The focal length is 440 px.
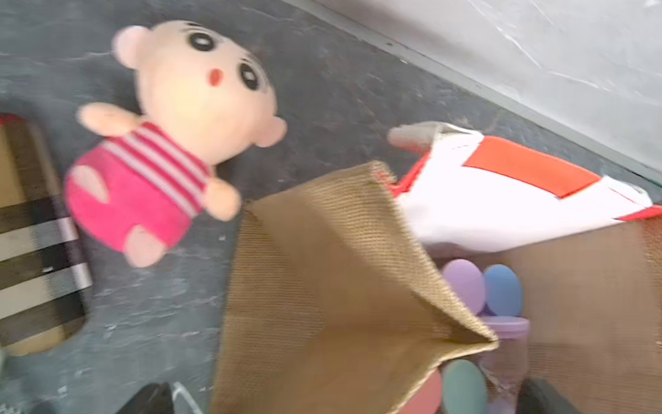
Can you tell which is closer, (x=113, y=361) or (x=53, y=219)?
(x=53, y=219)

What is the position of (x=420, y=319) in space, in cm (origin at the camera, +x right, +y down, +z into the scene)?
(4.8, 5.4, 23.9)

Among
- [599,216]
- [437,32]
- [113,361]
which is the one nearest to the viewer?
[599,216]

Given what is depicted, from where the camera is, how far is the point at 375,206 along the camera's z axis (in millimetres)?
214

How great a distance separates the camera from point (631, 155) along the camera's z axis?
0.710 meters

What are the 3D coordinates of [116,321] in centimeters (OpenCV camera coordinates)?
(-16.4, 8.0, 35.6)

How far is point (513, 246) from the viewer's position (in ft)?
1.278

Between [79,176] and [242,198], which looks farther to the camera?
[242,198]

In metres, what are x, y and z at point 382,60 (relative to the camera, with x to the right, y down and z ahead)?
(0.063, -0.168, 0.523)

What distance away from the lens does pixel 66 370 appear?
33.8 cm

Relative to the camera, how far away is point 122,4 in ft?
1.340

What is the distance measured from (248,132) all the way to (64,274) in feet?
0.519

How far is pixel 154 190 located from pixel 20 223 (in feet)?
0.291

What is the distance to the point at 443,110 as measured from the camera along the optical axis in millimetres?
551

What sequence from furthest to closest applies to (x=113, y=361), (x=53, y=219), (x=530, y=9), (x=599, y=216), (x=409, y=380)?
1. (x=530, y=9)
2. (x=113, y=361)
3. (x=53, y=219)
4. (x=599, y=216)
5. (x=409, y=380)

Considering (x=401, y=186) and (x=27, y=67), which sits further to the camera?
(x=27, y=67)

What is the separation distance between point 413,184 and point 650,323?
0.194 m

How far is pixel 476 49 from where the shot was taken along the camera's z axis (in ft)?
1.770

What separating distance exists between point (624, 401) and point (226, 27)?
45.1 centimetres

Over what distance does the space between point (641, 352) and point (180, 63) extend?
0.375 m

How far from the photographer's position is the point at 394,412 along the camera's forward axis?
179 mm

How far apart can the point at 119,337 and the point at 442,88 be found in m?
0.436

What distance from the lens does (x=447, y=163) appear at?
242 mm
